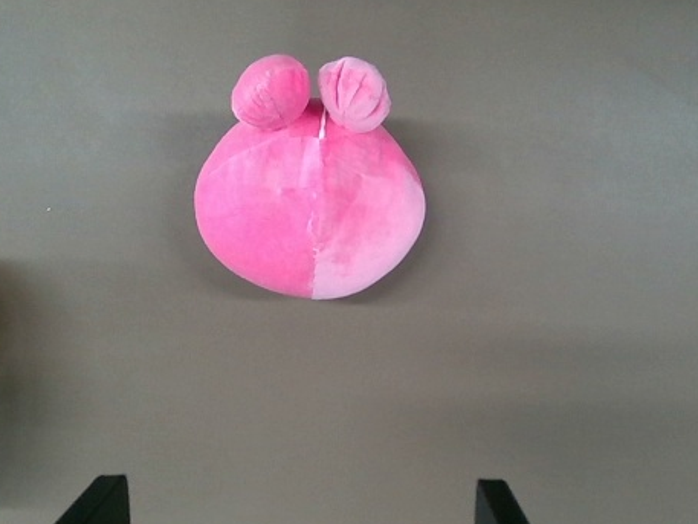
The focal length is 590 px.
- How far back from the lens is the spot at [67, 97]? A rough figure will do.
- 22 inches
- Calculate the distance from the spot at [202, 278] to the spot at [503, 147]. A rough figure will do.
- 12 inches
- How far away from the viewer does the spot at [355, 301] sit? A rough figure will do.
- 23 inches
